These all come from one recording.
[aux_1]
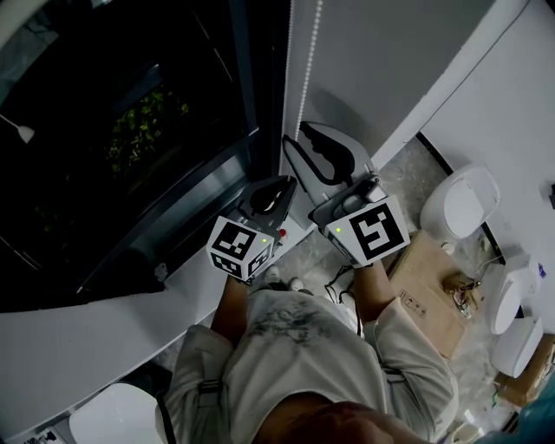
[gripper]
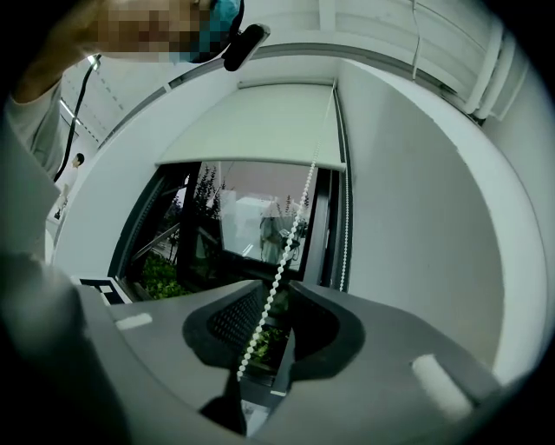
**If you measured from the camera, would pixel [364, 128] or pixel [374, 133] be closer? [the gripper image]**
pixel [374, 133]

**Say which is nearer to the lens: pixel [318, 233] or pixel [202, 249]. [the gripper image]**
pixel [318, 233]

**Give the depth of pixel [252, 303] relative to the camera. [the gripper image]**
9.1 cm

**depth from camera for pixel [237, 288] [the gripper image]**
8.4 cm

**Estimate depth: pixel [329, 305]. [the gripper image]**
6.3 cm

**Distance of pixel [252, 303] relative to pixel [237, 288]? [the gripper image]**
2.0 cm

